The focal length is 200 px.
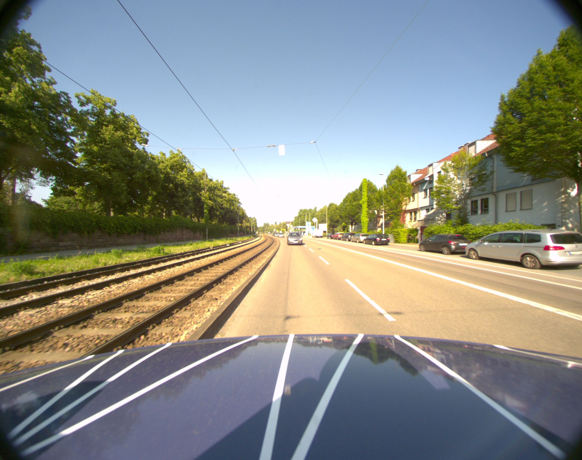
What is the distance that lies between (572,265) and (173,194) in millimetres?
41858

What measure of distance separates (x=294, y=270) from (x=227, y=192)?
55187mm

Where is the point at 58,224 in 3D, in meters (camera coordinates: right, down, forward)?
(-15.36, -0.50, 13.40)

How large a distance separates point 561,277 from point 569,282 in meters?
0.83

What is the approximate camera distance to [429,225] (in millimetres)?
22452

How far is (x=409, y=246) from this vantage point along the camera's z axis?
25848 mm

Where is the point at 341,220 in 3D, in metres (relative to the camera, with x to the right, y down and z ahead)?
(13.47, -3.15, 56.12)

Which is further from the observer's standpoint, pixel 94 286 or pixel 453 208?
pixel 453 208

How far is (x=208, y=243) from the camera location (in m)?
24.1

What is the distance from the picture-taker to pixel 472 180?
63.4 ft

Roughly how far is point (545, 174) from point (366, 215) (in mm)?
27259

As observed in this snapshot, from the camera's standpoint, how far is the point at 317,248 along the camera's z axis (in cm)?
2084

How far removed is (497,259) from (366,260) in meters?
6.44

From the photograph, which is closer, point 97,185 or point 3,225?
point 3,225

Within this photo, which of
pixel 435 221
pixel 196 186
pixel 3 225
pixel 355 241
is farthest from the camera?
pixel 196 186

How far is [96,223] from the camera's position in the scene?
16042 millimetres

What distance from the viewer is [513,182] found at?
16.8 m

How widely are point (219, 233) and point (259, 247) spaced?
82.2ft

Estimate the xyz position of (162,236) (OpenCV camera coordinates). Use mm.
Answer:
(-15818, 521, 24847)

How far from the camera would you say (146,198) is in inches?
969

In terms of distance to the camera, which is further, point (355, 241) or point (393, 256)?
point (355, 241)

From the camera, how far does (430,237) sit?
20682mm

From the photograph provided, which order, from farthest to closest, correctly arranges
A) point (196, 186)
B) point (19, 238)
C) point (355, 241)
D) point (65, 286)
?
point (196, 186) → point (355, 241) → point (19, 238) → point (65, 286)
